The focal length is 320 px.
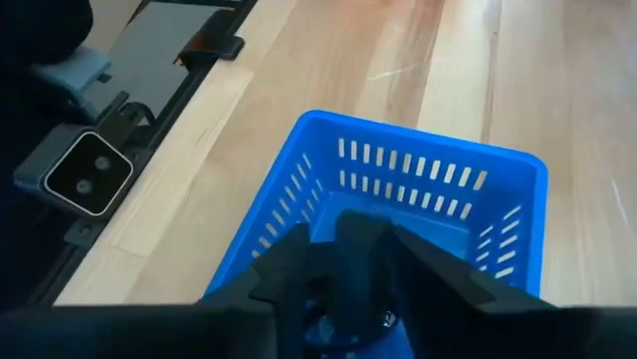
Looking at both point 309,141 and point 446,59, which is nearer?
point 309,141

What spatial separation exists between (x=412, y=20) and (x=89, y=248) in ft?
1.003

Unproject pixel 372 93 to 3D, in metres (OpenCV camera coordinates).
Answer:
(0.041, -0.065, 0.243)

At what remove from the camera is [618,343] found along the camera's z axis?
0.117 ft

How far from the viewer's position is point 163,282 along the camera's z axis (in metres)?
0.190

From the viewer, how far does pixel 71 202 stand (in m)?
0.191

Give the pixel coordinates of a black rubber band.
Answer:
(363, 253)

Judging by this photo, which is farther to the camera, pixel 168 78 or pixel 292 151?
pixel 168 78

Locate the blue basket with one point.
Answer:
(418, 171)

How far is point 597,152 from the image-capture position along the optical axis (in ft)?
0.634

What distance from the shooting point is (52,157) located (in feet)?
0.600

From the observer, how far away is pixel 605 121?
203 mm

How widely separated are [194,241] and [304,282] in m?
0.137

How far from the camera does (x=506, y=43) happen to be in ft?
0.823

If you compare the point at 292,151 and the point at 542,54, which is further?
the point at 542,54

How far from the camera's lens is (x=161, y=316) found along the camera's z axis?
0.034 meters

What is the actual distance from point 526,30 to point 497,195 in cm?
18.3

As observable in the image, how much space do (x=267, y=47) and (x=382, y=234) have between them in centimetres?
23.8

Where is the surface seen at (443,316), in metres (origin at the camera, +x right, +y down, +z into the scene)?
(0.026, 0.029, 0.068)
